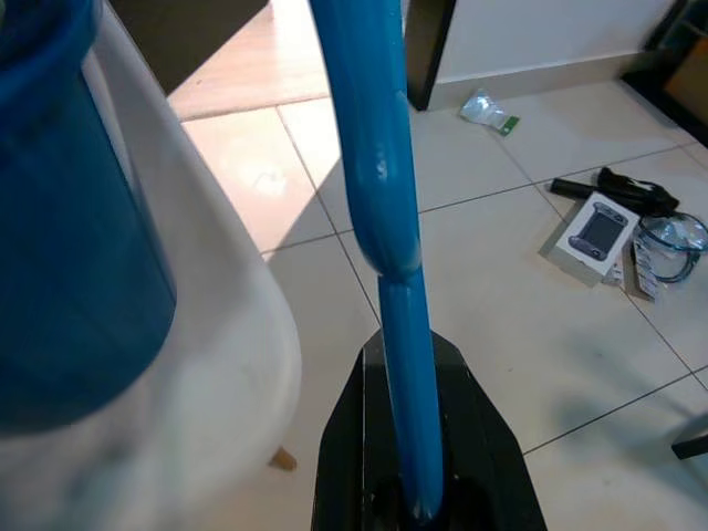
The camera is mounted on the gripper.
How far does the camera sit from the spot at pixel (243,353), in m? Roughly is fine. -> That's 0.43 meters.
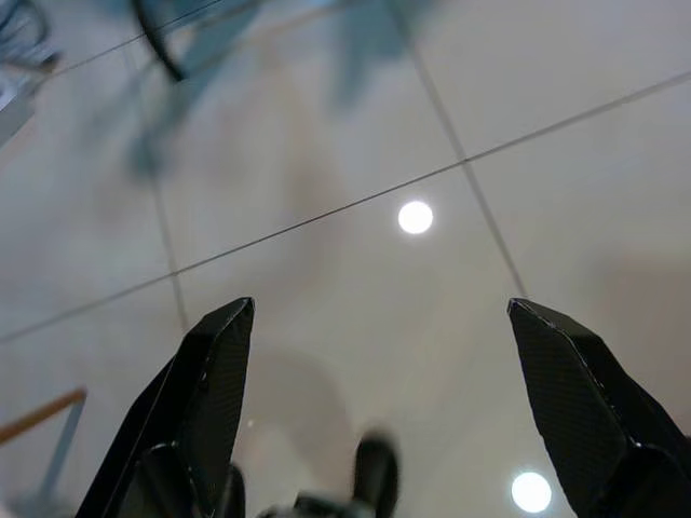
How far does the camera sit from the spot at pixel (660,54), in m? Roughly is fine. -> That's 0.83 meters.
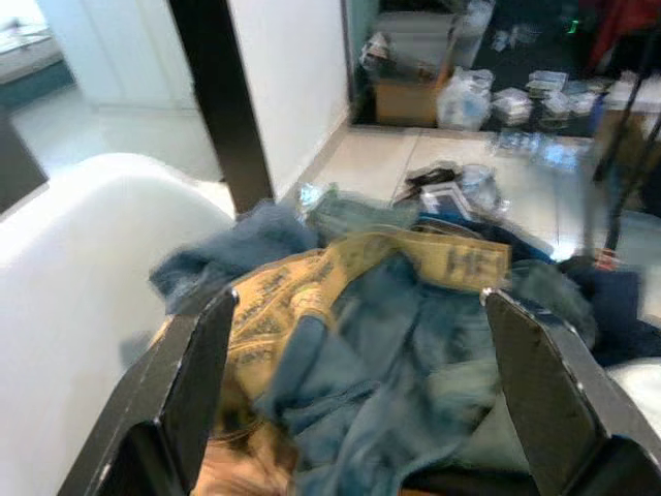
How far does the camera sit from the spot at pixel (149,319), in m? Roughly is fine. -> That's 0.34 meters.
